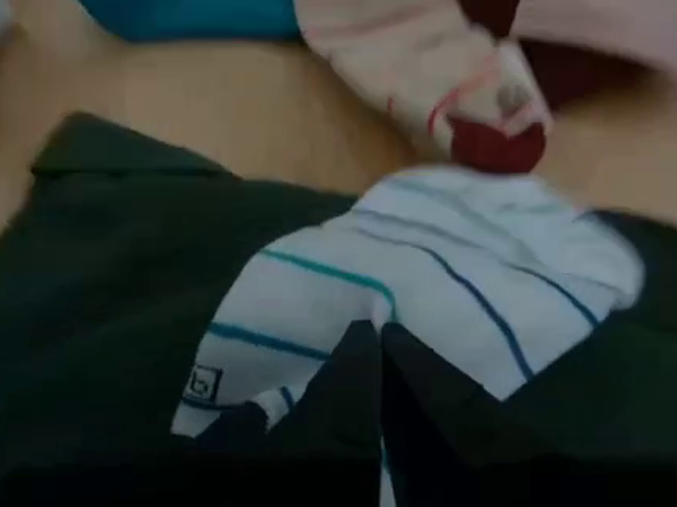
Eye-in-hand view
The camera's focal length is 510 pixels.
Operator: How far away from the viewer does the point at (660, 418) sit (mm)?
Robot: 141 millimeters
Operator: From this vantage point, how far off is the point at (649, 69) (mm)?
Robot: 233 millimeters
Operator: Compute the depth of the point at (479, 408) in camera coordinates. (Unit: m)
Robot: 0.068 meters
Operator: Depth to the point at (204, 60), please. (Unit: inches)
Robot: 9.6 inches
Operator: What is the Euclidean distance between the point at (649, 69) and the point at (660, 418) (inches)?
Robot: 6.6 inches
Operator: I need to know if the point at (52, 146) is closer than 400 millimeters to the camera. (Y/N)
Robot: Y
